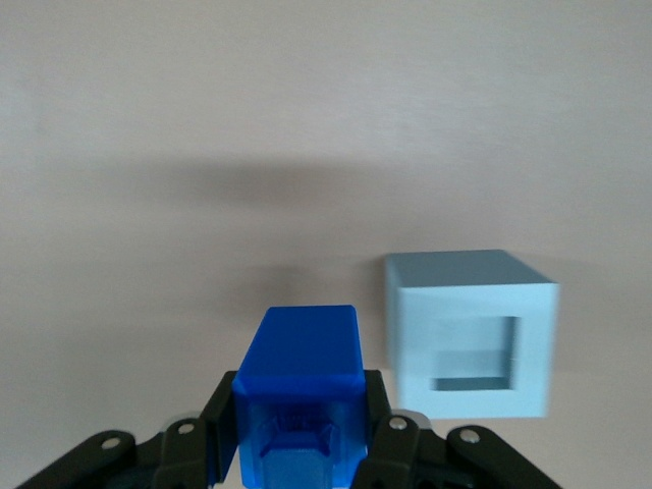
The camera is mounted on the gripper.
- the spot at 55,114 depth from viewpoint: 28.7 cm.
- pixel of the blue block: 300,391
